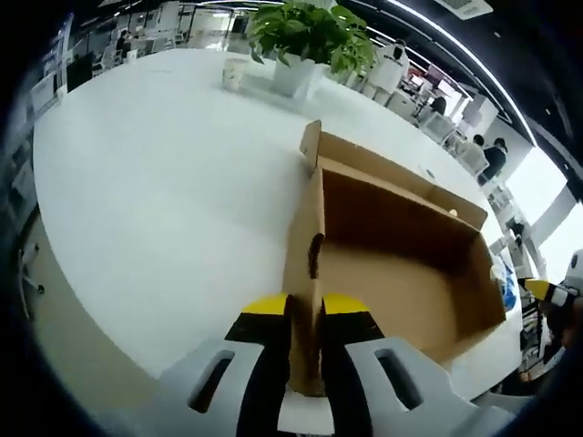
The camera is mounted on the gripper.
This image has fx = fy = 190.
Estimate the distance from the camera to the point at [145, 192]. Somewhere near 17.7cm.
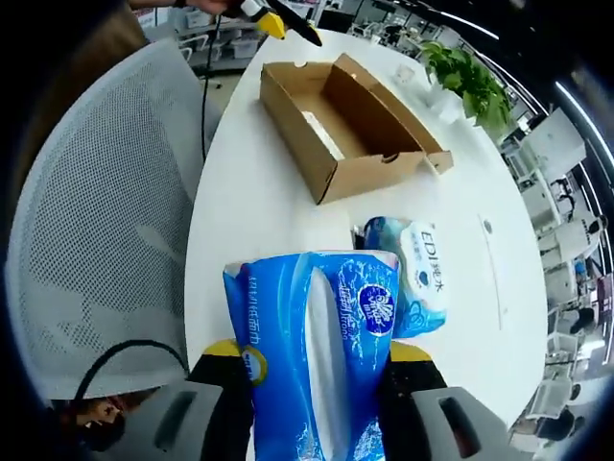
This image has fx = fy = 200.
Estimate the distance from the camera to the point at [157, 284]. Somewhere near 17.0cm.
